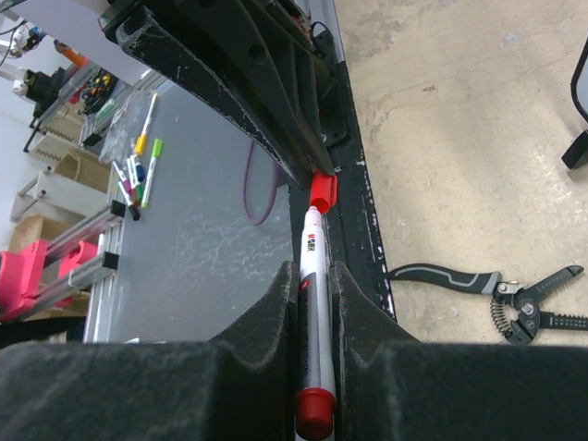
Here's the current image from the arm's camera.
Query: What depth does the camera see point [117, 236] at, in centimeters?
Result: 78.2 centimeters.
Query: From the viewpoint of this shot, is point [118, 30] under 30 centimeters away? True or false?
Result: True.
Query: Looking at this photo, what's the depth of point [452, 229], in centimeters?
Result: 36.4 centimeters.
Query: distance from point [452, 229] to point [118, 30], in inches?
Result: 11.9 inches.
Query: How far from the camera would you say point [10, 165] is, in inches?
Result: 101.2 inches.
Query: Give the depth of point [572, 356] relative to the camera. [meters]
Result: 0.034 meters.
